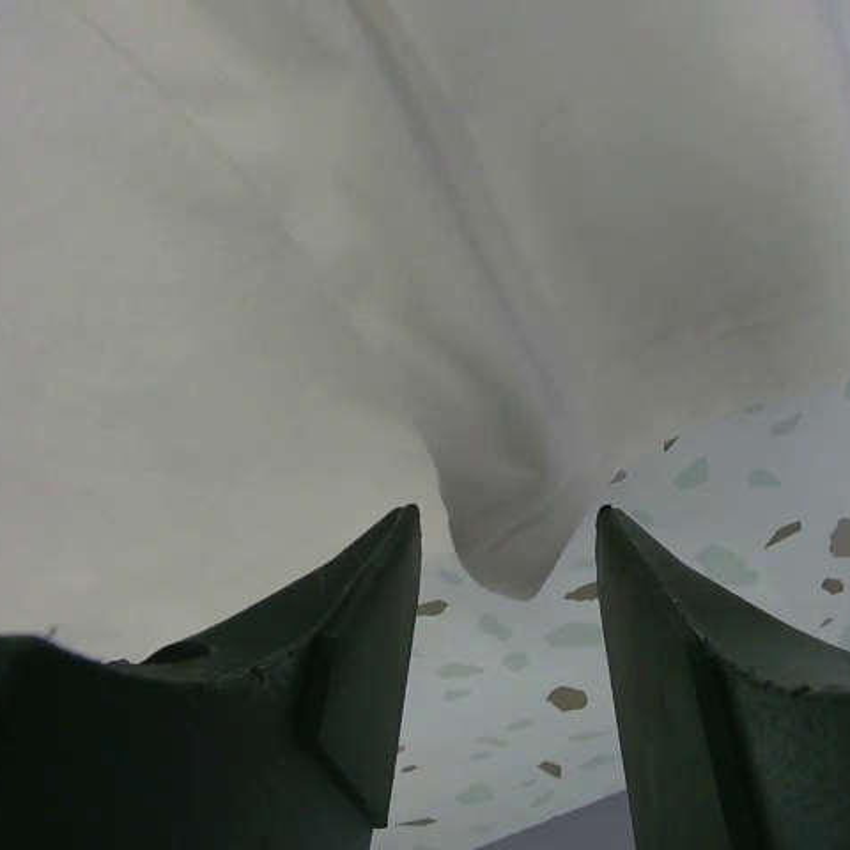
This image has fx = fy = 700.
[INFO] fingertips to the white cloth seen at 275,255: 0.071 m.
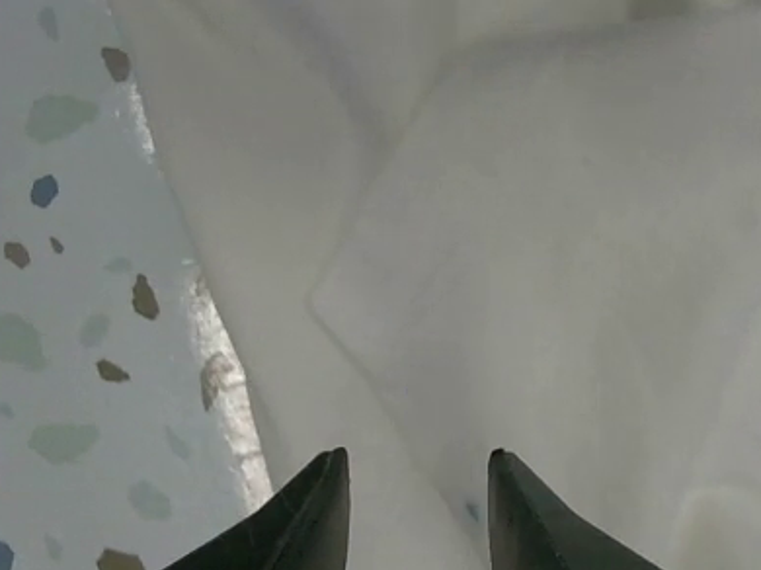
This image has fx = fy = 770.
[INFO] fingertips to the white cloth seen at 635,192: 0.120 m.
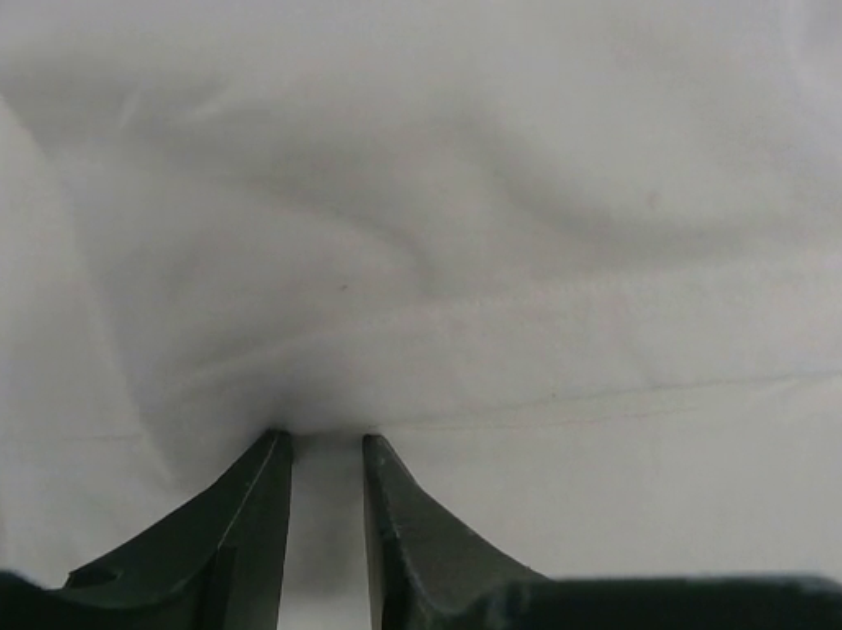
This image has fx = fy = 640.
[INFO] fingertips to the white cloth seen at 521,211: 0.068 m.
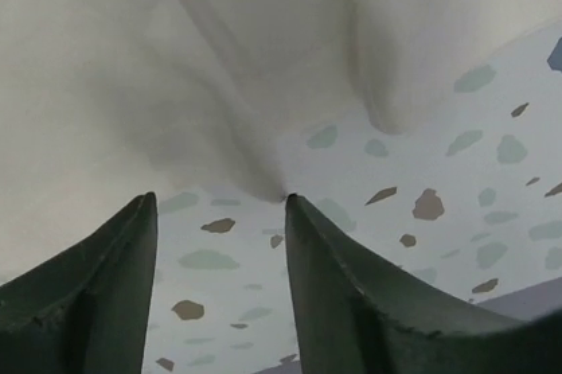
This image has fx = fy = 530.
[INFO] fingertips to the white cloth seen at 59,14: 0.066 m.
